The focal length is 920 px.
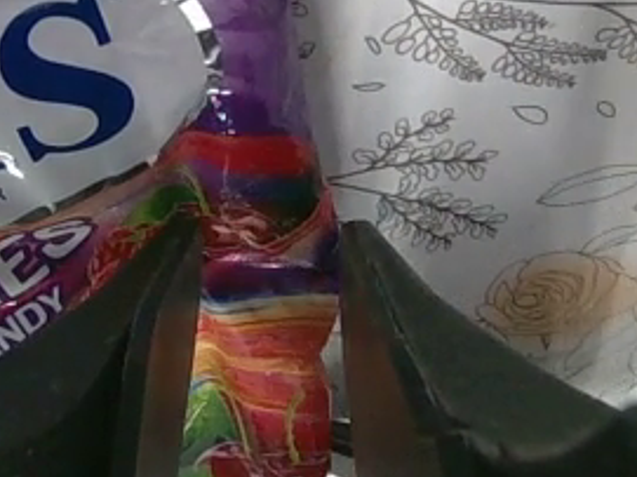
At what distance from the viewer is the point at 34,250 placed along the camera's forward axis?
0.125m

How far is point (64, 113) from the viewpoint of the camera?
0.369 feet

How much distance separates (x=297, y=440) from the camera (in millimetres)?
171

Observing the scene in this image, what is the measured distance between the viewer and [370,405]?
0.102 m

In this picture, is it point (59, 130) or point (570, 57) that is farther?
point (570, 57)

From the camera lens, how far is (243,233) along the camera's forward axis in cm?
13.9

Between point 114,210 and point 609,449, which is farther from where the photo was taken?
point 114,210

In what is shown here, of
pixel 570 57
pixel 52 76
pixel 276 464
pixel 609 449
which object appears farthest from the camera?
pixel 276 464

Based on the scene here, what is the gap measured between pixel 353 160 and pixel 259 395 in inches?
1.73

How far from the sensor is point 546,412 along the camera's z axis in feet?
0.248

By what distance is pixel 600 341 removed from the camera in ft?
0.670

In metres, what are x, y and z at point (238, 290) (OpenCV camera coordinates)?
(-0.013, 0.008, 0.147)

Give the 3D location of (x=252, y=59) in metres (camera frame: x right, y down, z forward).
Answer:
(-0.009, -0.024, 0.119)

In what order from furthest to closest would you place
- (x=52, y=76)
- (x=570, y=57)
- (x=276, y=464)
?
(x=276, y=464) → (x=570, y=57) → (x=52, y=76)

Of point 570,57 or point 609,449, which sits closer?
point 609,449

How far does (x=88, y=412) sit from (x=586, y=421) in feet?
0.128

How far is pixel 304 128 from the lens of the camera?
0.135m

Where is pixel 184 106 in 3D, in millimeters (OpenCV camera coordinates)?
(-18, -17, 119)

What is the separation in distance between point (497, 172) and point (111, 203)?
7.1 centimetres

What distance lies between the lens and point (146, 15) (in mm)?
108

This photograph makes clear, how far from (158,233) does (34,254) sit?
0.058ft

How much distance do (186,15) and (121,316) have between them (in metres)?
0.037

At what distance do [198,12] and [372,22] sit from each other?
0.112 ft
